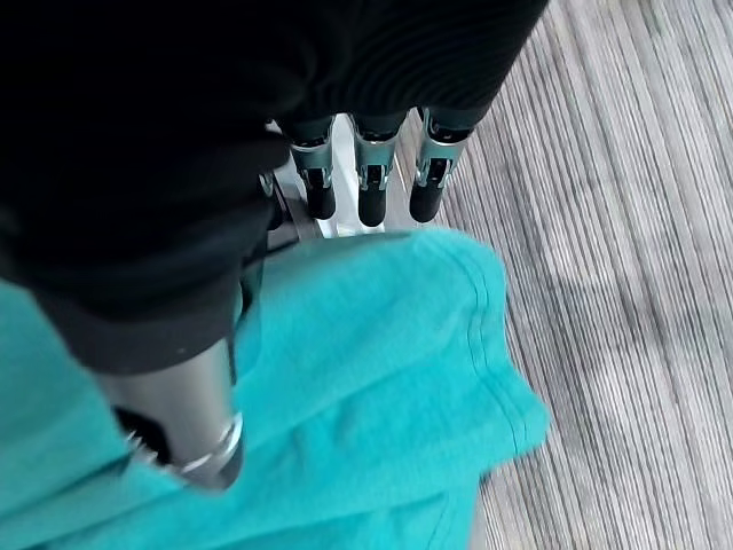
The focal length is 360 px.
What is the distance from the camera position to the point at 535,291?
0.34 metres

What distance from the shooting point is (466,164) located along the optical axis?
1.132 feet

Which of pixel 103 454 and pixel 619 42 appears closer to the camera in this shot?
pixel 103 454

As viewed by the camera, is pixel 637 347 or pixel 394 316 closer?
pixel 394 316

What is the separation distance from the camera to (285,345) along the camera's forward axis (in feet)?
0.36

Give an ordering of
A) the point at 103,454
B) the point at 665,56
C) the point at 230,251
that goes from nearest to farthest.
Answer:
the point at 230,251 < the point at 103,454 < the point at 665,56

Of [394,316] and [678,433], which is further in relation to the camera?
[678,433]

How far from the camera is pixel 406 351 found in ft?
0.39

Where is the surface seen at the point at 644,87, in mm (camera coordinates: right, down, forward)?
(242, -167, 294)

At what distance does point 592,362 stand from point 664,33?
27.9cm

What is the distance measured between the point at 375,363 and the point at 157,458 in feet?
0.20

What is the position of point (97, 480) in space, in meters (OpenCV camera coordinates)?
(-0.079, 0.059, 0.114)

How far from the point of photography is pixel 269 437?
0.11 meters

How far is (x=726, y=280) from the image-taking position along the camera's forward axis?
29.5 cm

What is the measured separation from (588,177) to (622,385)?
0.630 feet

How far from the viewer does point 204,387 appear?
0.08 m

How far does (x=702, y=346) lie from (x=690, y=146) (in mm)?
168

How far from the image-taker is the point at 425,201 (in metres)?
0.16

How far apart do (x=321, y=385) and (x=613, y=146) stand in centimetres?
34.1

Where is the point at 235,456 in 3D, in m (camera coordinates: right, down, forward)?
(-0.028, 0.041, 0.090)

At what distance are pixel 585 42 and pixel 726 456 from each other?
1.252 feet

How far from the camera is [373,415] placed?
0.370 ft

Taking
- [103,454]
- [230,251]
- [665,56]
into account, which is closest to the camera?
[230,251]
